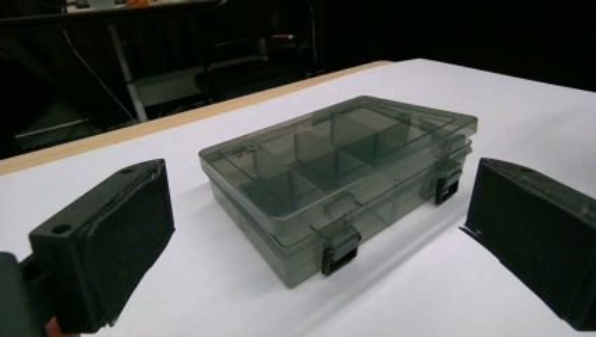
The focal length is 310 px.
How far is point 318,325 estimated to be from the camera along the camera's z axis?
177 millimetres

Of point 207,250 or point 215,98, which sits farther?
point 215,98

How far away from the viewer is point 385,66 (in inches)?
23.40

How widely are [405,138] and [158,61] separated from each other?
6.271ft

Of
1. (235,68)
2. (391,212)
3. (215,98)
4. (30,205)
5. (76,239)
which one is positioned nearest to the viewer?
(76,239)

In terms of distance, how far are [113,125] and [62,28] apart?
1.024m

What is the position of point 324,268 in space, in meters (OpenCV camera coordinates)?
(0.017, 0.065, 0.198)

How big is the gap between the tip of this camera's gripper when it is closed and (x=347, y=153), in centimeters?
14.4

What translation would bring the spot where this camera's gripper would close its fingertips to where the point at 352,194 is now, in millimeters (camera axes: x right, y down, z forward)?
(23, 14, 75)

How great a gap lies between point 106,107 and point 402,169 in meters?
1.999

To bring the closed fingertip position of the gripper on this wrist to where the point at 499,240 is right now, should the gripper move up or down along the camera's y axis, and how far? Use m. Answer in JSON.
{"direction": "down", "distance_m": 0.017}

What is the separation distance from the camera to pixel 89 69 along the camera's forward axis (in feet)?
5.281

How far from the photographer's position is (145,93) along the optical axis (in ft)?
5.132

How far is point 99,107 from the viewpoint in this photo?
1.765 m

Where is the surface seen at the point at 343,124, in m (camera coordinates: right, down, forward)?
(0.047, -0.046, 0.316)

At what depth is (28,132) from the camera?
5.720ft

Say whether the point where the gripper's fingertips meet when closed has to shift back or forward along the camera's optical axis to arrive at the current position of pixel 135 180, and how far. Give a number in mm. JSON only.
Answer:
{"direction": "back", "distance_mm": 35}

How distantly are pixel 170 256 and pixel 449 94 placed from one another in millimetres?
435

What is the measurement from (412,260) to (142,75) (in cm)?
204.2

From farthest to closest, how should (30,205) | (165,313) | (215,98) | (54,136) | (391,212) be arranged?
(54,136)
(215,98)
(30,205)
(391,212)
(165,313)

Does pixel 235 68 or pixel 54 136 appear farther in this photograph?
pixel 54 136

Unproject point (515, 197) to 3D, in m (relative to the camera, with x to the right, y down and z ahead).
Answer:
(0.054, 0.007, 0.076)

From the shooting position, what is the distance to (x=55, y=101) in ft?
5.750

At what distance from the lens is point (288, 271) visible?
0.606ft

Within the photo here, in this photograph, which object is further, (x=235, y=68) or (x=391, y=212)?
(x=235, y=68)

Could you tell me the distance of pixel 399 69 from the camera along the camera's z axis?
1.895 ft

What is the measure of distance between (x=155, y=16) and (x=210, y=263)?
1.106m
